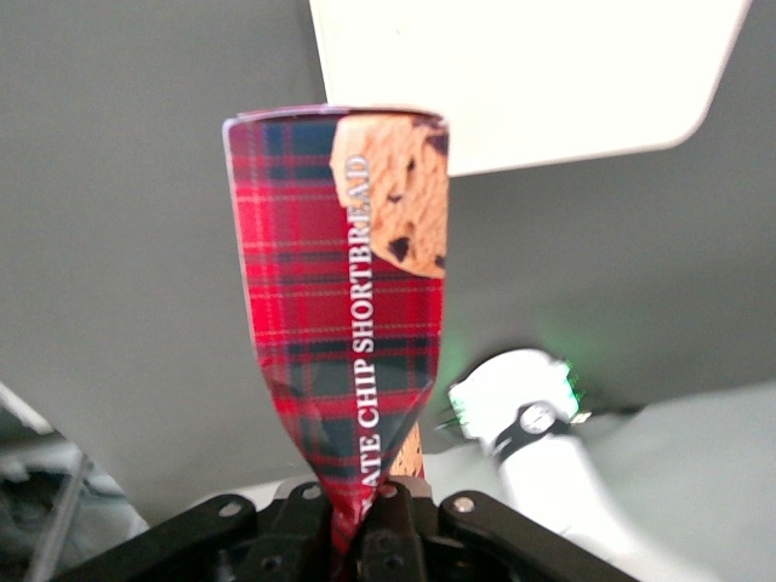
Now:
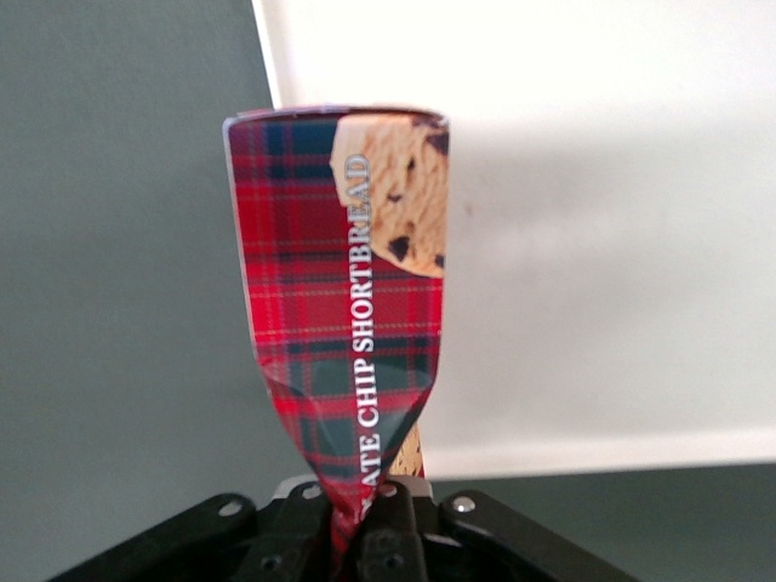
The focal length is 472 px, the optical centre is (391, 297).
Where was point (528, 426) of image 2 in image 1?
hidden
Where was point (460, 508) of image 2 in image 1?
on the gripper
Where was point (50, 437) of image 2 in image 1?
[177, 190]
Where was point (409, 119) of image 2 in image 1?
moved
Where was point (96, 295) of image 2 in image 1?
[201, 94]
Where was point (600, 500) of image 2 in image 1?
[477, 185]
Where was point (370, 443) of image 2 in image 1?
moved
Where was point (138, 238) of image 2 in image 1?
[224, 56]
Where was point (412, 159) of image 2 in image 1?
moved
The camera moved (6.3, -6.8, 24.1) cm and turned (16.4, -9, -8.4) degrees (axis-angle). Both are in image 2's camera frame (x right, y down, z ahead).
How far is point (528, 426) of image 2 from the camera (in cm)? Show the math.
Match in image 1: hidden, so can't triangulate
Depth by eye ≈ 24.8 cm
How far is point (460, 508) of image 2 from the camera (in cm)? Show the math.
Match in image 1: it moves with the camera, so can't triangulate
Depth by eye ≈ 10.6 cm
